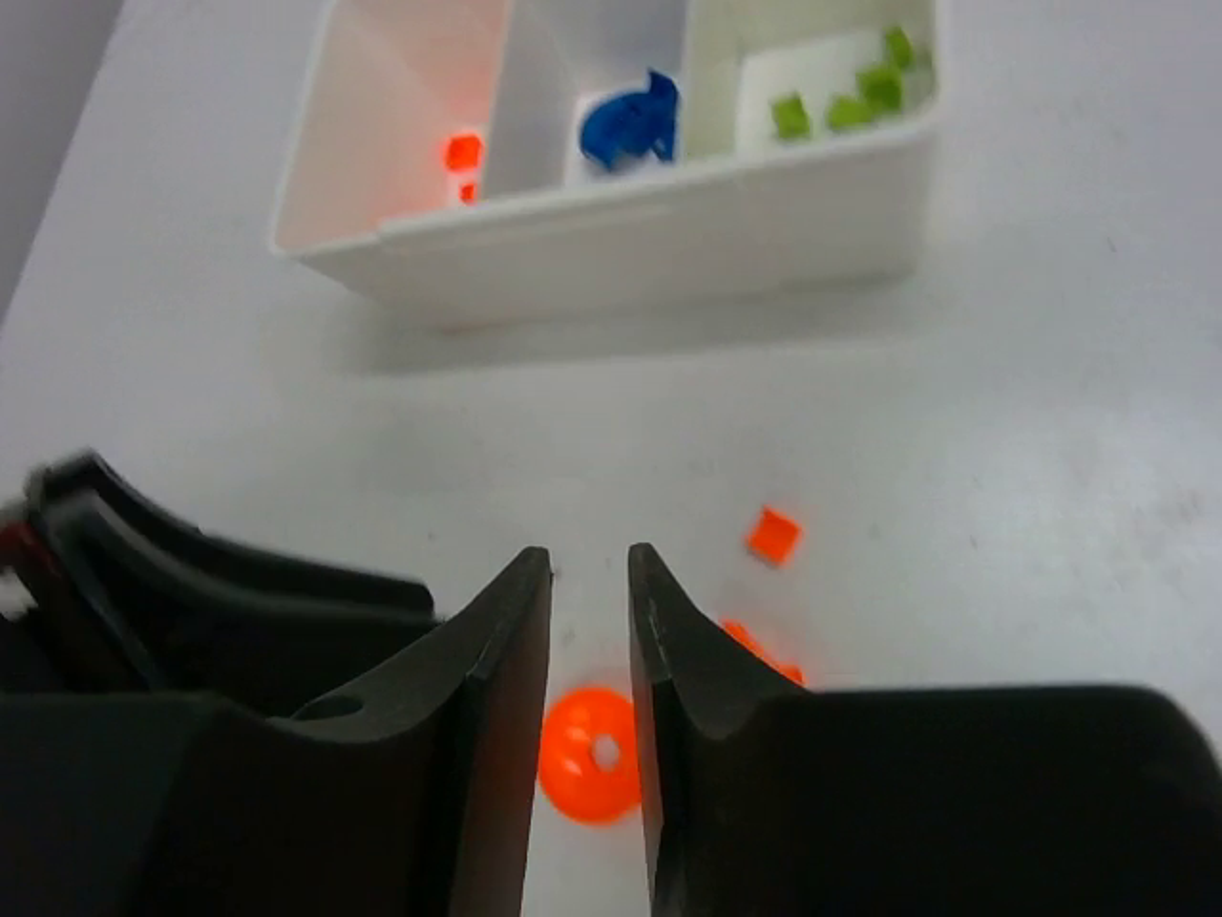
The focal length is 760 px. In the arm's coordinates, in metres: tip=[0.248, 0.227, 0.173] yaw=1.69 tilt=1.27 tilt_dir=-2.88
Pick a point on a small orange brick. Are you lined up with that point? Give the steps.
Small orange brick: pixel (774, 535)
Going straight down, the gripper lands at: (772, 648)
Gap right in the picture ≈ 0.005 m
Gap up in the picture ≈ 0.040 m
Picture right, in the arm's axes = (cos(yaw), sin(yaw)) = (cos(1.69), sin(1.69)) = (-0.119, 0.993)
Picture up, in the arm's axes = (-sin(yaw), cos(yaw)) = (-0.993, -0.119)
Move = gap right × picture right + gap up × picture up = 0.005 × (-0.119, 0.993) + 0.040 × (-0.993, -0.119) = (-0.040, 0.000) m
New position = tip + move = (0.248, 0.227) + (-0.040, 0.000) = (0.208, 0.227) m
Length of the move = √((-0.040)² + 0.000²) = 0.040 m
Lined up (within 0.02 m)? 0.040 ≥ 0.02, so no
